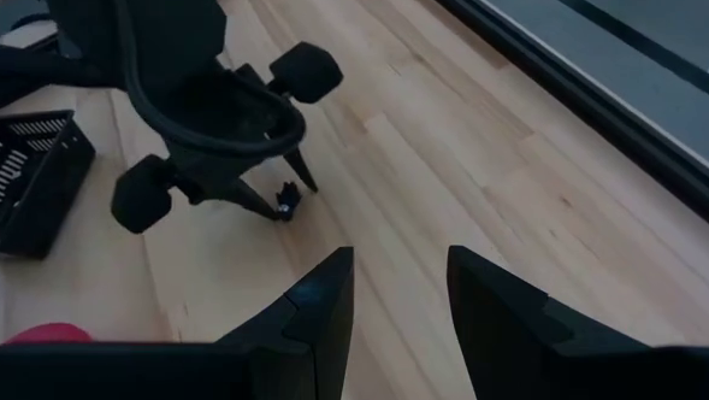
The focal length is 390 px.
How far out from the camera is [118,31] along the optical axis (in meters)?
0.190

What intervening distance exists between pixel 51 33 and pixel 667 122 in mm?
1624

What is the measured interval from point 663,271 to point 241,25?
0.509 metres

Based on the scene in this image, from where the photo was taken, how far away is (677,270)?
0.859 ft

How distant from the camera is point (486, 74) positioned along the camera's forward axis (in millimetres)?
382

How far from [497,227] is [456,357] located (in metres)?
0.102

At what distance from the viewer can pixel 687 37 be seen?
1.392m

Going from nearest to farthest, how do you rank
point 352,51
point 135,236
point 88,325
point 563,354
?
point 563,354 < point 88,325 < point 135,236 < point 352,51

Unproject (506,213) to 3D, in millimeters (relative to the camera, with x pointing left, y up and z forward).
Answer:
(-119, -11, 307)

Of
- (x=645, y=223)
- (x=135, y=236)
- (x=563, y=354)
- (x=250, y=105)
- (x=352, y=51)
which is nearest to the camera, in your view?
(x=563, y=354)

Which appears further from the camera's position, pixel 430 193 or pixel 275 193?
pixel 275 193

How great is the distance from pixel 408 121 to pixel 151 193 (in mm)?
228

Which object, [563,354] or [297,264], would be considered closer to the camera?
[563,354]

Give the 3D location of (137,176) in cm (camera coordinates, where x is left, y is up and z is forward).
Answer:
(14.8, 1.6, 27.1)

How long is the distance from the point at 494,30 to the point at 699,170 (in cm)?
21.5

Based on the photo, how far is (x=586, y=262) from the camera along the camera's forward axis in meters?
0.277

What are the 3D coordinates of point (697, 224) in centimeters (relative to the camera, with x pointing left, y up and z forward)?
(-24.5, -1.8, 27.4)

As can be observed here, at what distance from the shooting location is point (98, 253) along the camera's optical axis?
0.371m

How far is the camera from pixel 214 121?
8.97 inches

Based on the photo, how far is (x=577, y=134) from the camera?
330 mm

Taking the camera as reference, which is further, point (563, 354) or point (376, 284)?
point (376, 284)

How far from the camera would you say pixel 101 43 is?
193mm

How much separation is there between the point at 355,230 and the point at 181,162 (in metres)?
0.150
